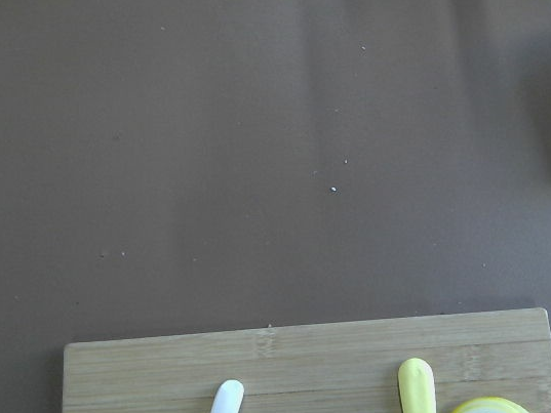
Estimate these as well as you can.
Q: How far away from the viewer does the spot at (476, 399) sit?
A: I'd estimate 0.288 metres.
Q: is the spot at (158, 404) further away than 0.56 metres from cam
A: No
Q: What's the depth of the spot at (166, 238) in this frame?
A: Somewhere near 0.362 metres.
